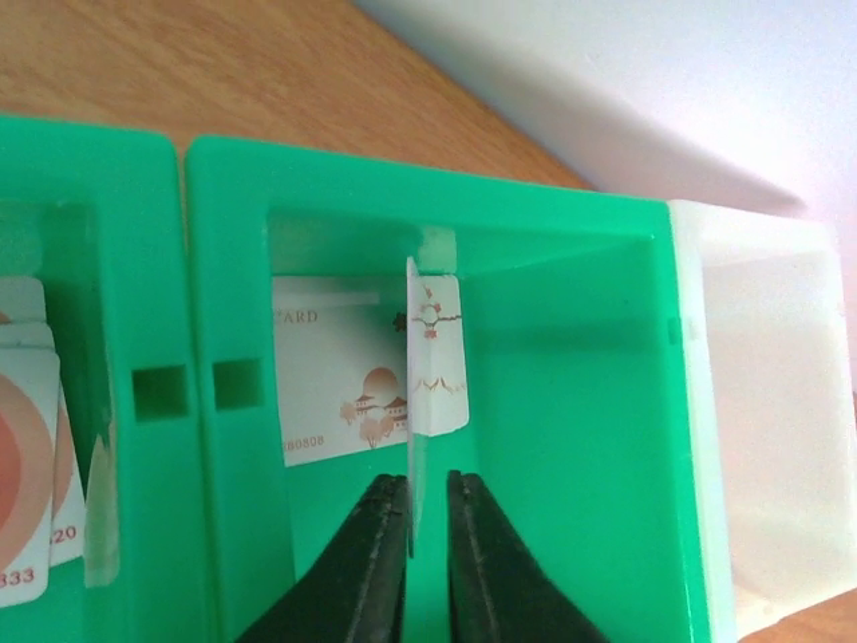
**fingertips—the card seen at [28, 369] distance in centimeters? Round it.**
~9 cm

